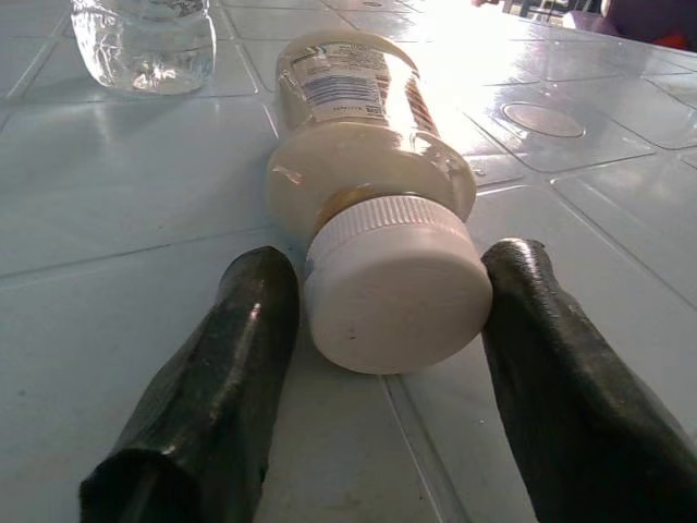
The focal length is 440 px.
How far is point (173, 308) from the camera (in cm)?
10.6
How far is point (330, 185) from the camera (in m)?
0.102
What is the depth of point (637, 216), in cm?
17.7
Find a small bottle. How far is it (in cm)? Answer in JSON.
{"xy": [366, 185], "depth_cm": 9.8}
